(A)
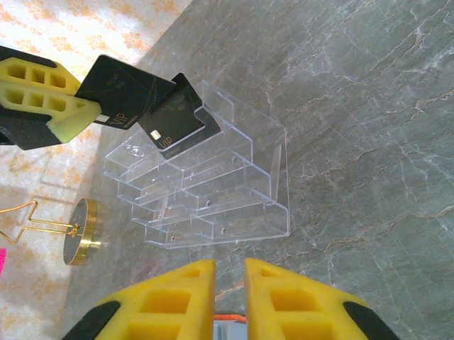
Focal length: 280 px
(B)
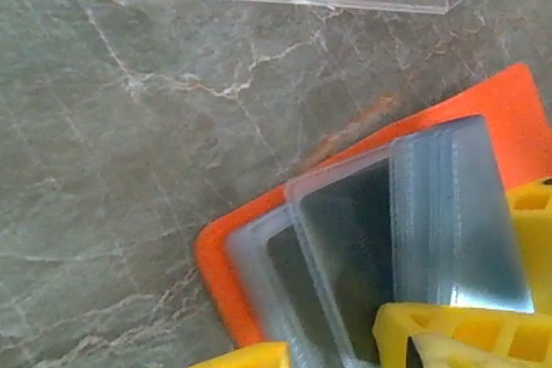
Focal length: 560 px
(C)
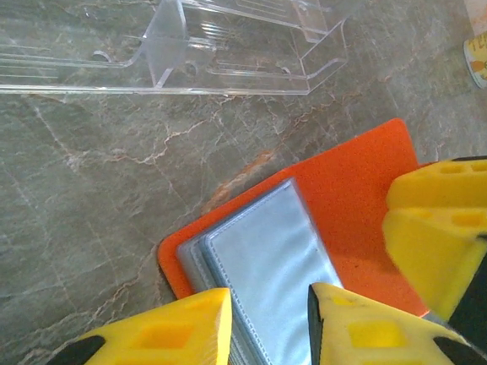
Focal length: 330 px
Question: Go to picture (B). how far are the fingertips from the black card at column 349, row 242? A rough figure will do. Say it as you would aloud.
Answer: Forty-nine millimetres

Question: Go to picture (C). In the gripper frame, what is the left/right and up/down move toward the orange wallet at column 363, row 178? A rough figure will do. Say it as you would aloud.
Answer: Right: forty-six millimetres and up: one millimetre

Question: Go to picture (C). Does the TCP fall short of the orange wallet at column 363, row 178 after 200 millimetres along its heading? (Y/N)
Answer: N

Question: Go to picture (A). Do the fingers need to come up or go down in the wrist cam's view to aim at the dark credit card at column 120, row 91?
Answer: Up

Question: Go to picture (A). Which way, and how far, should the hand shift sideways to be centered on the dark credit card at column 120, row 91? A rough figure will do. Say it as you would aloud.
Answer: Left: eighty millimetres

